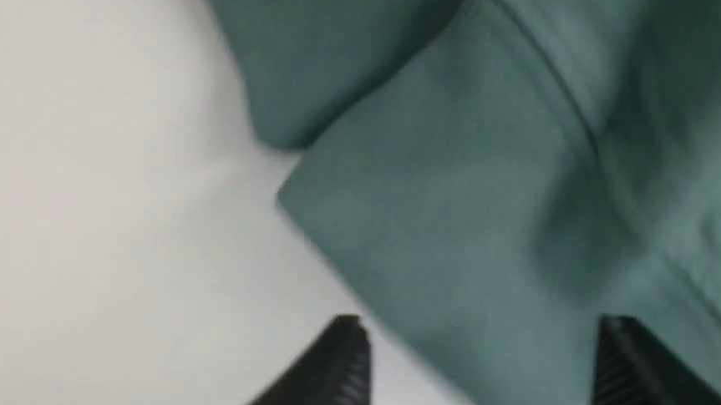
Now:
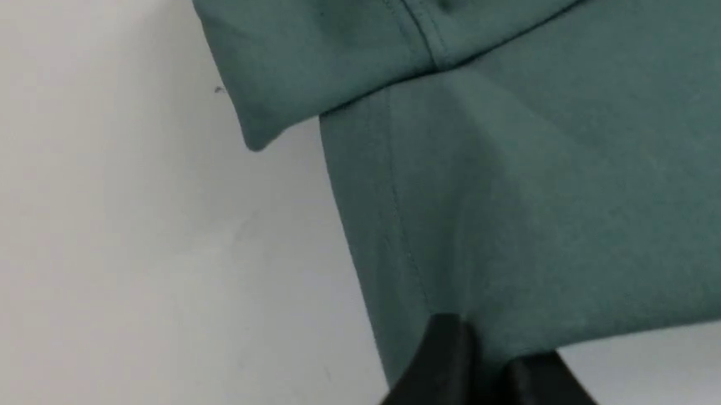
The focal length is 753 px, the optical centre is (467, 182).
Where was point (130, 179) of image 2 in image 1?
out of view
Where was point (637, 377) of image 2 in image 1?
out of view
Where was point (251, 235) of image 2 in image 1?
out of view
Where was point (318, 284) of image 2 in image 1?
out of view
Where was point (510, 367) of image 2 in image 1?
on the gripper
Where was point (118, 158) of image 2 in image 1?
out of view
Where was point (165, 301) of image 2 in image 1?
out of view
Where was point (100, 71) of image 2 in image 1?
out of view
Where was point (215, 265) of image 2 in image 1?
out of view
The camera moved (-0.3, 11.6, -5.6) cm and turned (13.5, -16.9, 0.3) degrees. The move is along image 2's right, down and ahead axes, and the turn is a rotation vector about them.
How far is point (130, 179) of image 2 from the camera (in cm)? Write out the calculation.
Same point in image 1: out of view, so can't triangulate
Estimated depth ≈ 26.9 cm
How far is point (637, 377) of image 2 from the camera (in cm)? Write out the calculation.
Same point in image 1: out of view, so can't triangulate
Estimated depth ≈ 22.4 cm
